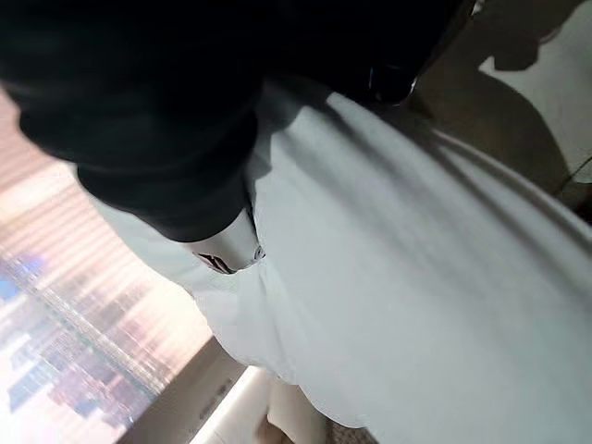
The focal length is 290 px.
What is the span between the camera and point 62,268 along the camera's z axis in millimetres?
1122

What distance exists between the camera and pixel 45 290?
1090 mm

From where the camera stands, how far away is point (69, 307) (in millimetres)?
1129

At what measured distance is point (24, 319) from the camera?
105.2 cm

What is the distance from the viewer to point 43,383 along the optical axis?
1.07m

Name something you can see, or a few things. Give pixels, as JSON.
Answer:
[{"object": "duvet", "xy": [416, 278]}]

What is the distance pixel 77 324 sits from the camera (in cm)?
113.8
